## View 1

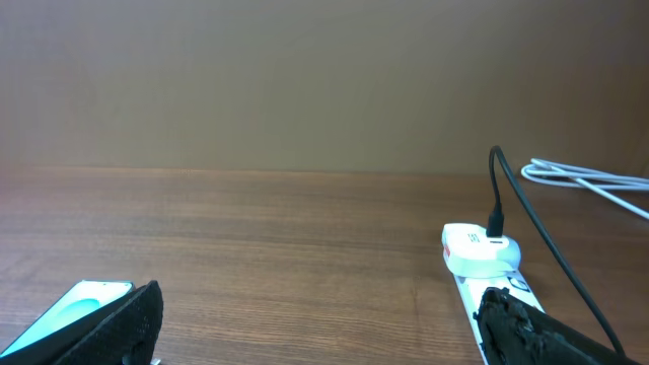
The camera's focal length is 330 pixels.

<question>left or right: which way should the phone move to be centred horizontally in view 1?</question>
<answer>right</answer>
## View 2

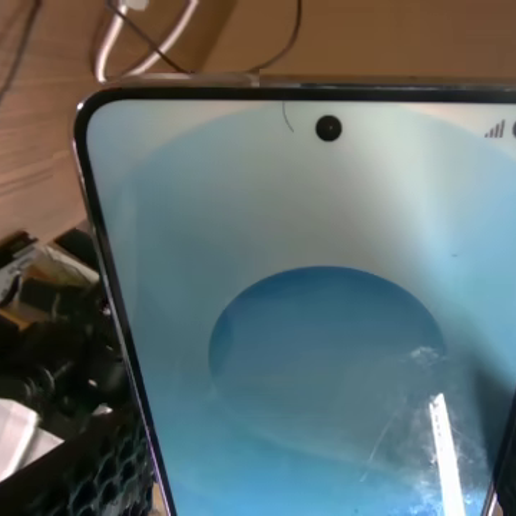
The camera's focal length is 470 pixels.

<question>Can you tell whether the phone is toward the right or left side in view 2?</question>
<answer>right</answer>
